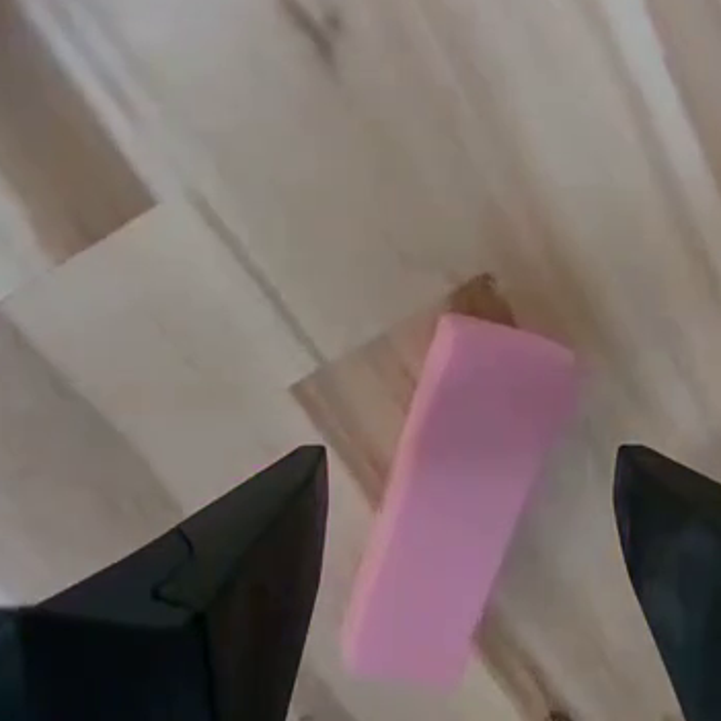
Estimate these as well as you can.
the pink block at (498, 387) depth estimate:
11.8 cm
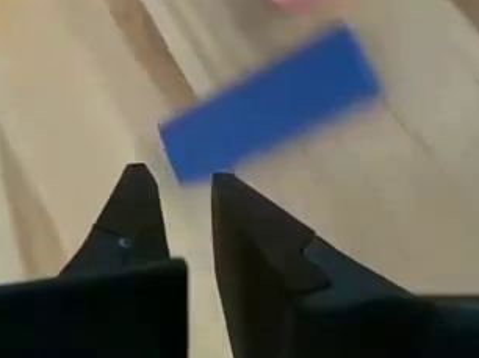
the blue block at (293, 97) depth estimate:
17.4 cm
